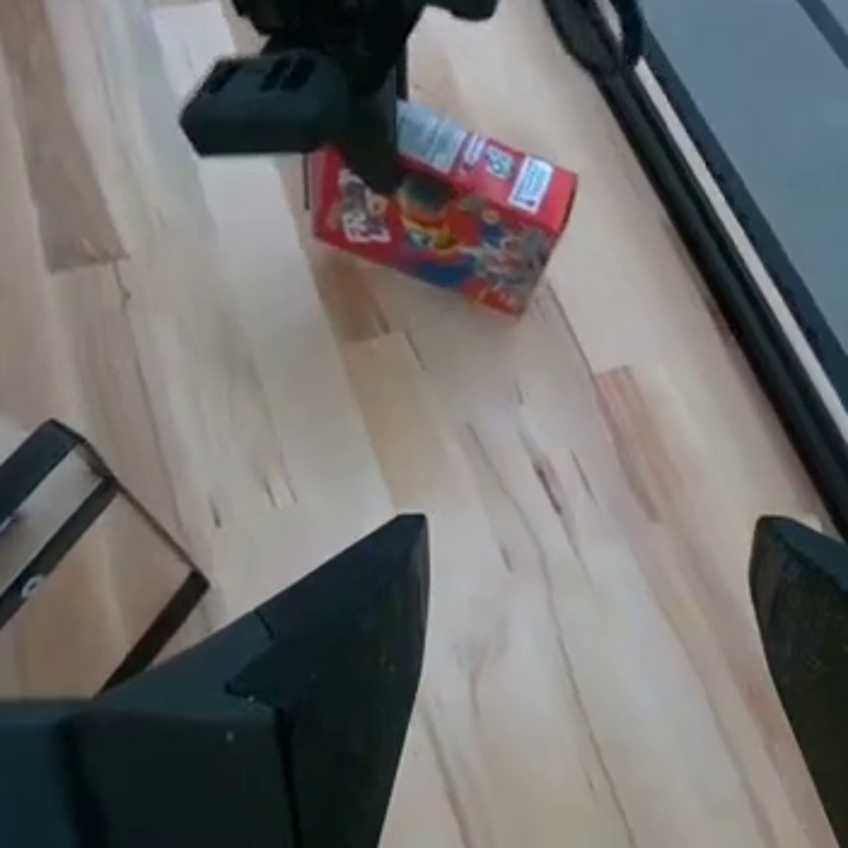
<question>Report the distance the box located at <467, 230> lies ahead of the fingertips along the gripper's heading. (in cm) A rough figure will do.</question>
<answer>32cm</answer>
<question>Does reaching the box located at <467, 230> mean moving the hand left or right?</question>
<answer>left</answer>
